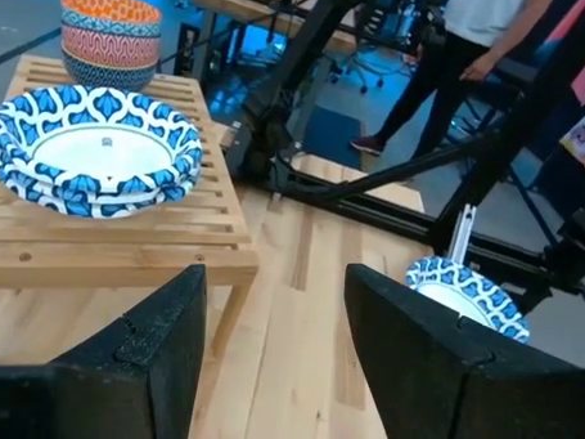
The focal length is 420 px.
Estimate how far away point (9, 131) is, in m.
0.352
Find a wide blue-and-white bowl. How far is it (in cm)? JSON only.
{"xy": [454, 285], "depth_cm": 67.5}
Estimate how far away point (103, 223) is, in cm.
37.8
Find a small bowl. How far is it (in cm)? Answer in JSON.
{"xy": [90, 74], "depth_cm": 49.6}
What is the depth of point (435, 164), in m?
0.704
